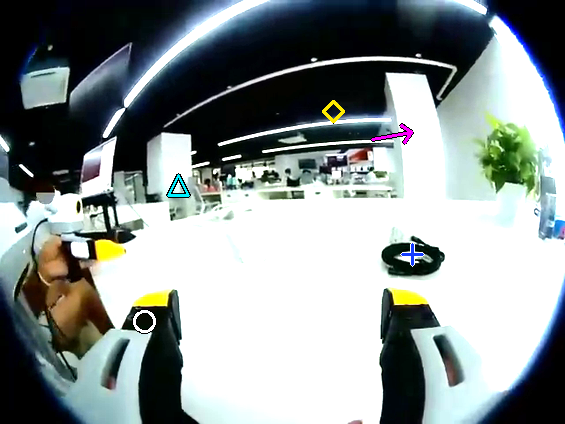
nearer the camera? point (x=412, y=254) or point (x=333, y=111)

point (x=412, y=254)

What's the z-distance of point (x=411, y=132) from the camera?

approximately 2.26 m

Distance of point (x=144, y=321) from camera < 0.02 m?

no

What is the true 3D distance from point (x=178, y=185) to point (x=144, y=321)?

approximately 5.13 m

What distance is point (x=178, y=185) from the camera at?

approximately 4.39 m

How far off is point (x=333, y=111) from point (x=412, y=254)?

approximately 4.75 m

